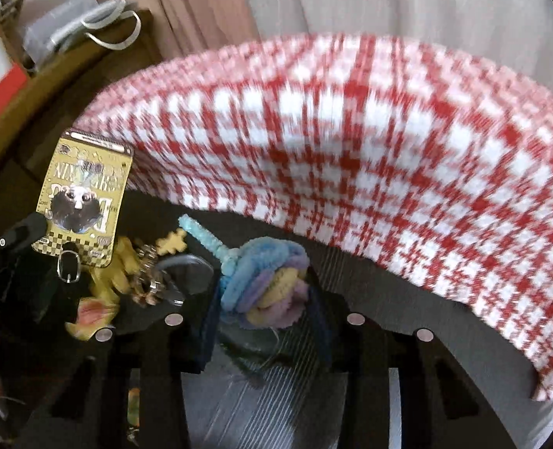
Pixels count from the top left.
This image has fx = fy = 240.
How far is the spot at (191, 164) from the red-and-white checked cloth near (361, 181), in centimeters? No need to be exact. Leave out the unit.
14
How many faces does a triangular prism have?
Five
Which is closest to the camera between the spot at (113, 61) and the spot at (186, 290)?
spot at (186, 290)
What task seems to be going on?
The gripper seems to be picking up a small, multicoloured pastel object from a dark surface.
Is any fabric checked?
Yes, it is.
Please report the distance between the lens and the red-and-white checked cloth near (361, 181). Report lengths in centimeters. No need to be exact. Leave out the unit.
14
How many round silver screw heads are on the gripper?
Four
